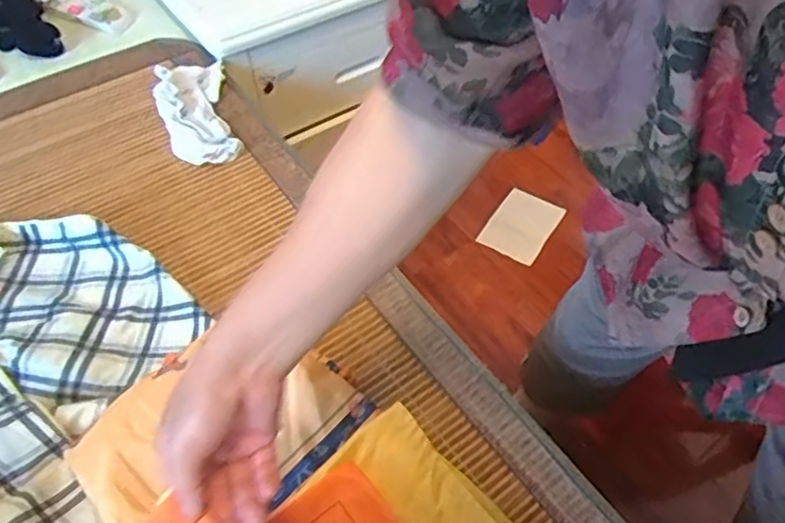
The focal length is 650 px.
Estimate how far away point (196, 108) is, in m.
0.884
